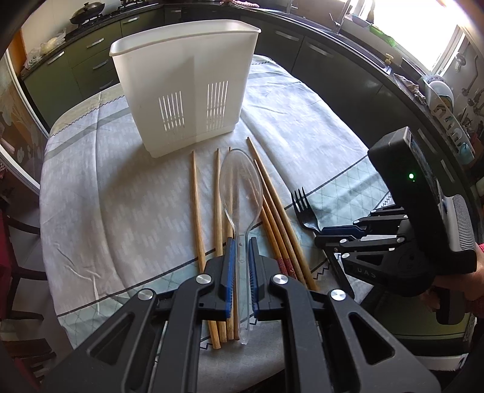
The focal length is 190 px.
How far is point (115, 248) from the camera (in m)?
0.177
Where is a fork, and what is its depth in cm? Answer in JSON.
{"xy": [306, 217], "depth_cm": 22.5}
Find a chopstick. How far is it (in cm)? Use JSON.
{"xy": [200, 250], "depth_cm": 19.2}
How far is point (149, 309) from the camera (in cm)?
5.7
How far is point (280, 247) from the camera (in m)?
0.204
